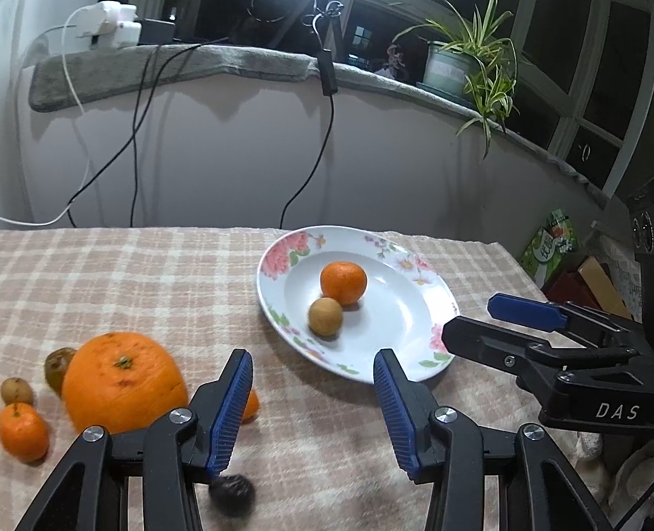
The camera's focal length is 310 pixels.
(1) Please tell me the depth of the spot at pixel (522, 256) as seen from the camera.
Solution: Approximately 0.79 m
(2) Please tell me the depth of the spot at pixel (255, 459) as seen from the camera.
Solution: Approximately 0.15 m
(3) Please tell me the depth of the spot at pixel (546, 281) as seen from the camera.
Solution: Approximately 0.71 m
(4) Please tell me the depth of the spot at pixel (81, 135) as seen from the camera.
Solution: Approximately 0.32 m
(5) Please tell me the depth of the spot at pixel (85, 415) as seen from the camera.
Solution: Approximately 0.10 m
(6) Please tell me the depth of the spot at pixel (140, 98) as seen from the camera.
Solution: Approximately 0.32 m
